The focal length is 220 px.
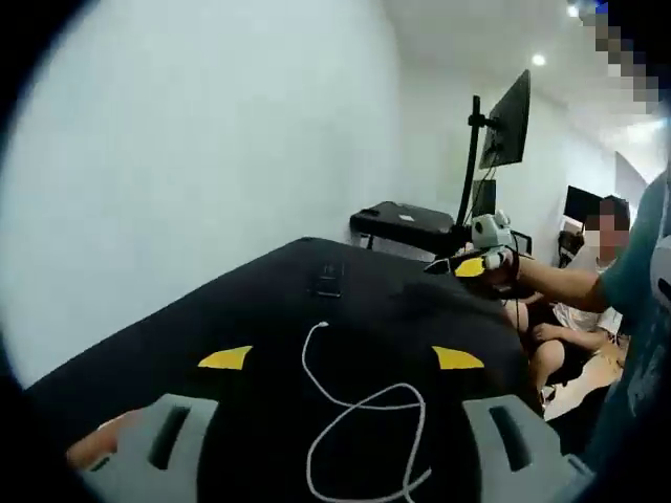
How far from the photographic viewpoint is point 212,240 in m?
0.419

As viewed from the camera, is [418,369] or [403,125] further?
[403,125]

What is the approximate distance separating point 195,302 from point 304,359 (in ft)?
0.818

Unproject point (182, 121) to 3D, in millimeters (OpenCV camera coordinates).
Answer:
(-278, -234, 267)

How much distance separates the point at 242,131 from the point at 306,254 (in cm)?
38.6

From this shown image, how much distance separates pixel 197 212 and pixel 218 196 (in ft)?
0.196

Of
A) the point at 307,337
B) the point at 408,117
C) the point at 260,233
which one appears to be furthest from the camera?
the point at 408,117

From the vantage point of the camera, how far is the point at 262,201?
1.772ft

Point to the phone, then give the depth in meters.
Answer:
(328, 279), 0.520 meters

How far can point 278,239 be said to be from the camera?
2.108 feet

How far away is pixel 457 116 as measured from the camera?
1614mm

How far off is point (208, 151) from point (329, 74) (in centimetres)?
56.0

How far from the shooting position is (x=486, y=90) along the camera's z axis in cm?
135.8

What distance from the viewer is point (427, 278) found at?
22.94 inches

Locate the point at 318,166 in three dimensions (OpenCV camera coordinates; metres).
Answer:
(-0.075, -0.306, 0.739)

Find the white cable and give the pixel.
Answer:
[362,424]

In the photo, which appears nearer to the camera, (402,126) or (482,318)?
(482,318)

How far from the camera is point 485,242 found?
1.228 ft

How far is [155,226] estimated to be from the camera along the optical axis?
0.933ft
